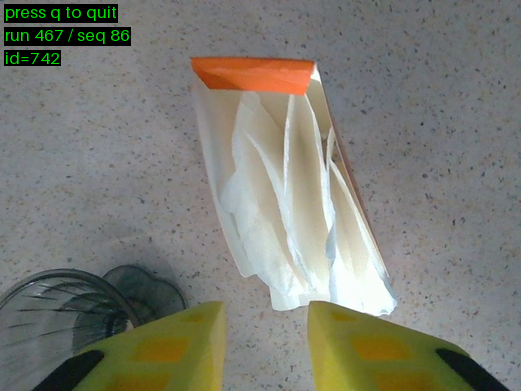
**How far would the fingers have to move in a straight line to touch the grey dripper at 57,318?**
about 6.9 inches

